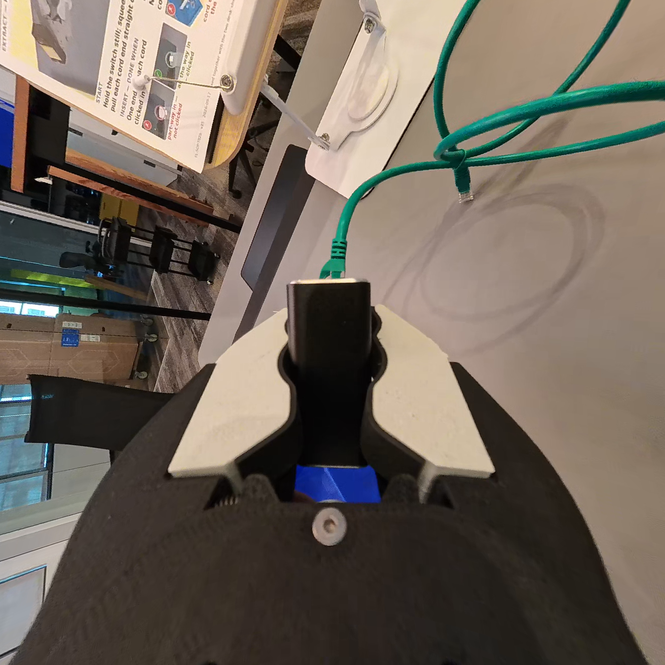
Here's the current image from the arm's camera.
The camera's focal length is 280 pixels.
Operator: In terms of distance to the camera, which is greater: point (165, 379) or the grey table at (539, 360)? Answer in a sentence.
Robot: As for point (165, 379) and the grey table at (539, 360), the farther away is point (165, 379).
Operator: Let me know the depth of point (216, 540). Answer in a sentence.
Robot: From the viewpoint of this photo, point (216, 540) is 5 centimeters away.
Operator: What distance is the black ethernet switch at (329, 342) from the camera at? Answer in a sentence.
Robot: Measured from the camera, the black ethernet switch at (329, 342) is 9 centimeters away.
Operator: i need the depth for the instruction sheet at (136, 72)
Answer in a sentence.
Robot: The instruction sheet at (136, 72) is at a depth of 25 centimeters.
Operator: How far back from the lens is point (72, 5)? Answer in a sentence.
Robot: The scene depth at point (72, 5) is 23 centimeters.
Operator: Can you tell how far point (367, 224) is from the camera? Answer in a sentence.
Robot: Looking through the camera, point (367, 224) is about 35 centimeters away.
Operator: Is the gap between the camera and point (116, 448) smaller than 60 centimeters?
Robot: no
